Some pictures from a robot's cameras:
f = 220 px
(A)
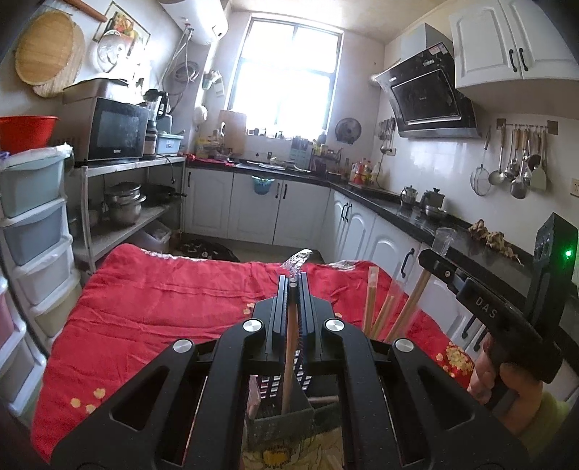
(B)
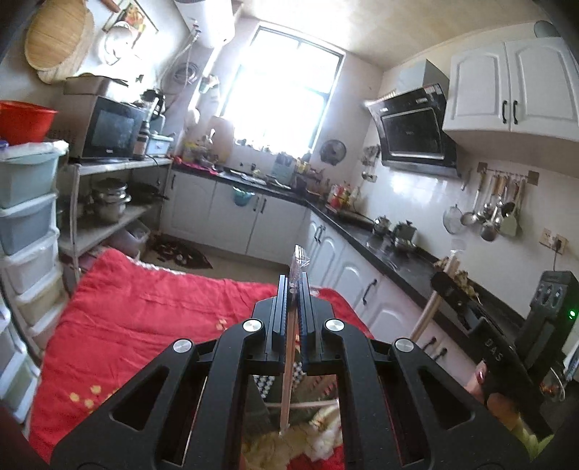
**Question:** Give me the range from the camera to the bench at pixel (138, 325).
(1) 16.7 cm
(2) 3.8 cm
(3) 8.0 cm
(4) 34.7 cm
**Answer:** 4

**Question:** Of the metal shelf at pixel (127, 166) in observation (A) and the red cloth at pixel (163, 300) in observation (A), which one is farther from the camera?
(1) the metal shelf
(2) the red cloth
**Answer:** 1

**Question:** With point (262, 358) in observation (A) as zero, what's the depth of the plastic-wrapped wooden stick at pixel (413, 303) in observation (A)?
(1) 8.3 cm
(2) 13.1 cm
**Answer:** 2

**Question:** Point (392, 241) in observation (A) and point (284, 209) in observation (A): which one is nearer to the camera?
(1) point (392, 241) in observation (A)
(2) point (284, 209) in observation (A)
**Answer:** 1

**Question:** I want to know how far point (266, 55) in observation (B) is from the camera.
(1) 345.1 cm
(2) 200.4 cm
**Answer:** 2

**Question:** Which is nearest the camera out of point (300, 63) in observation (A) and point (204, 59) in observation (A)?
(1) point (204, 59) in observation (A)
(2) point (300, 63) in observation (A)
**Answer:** 1

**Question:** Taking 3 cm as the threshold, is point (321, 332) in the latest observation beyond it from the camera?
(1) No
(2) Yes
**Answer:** 2

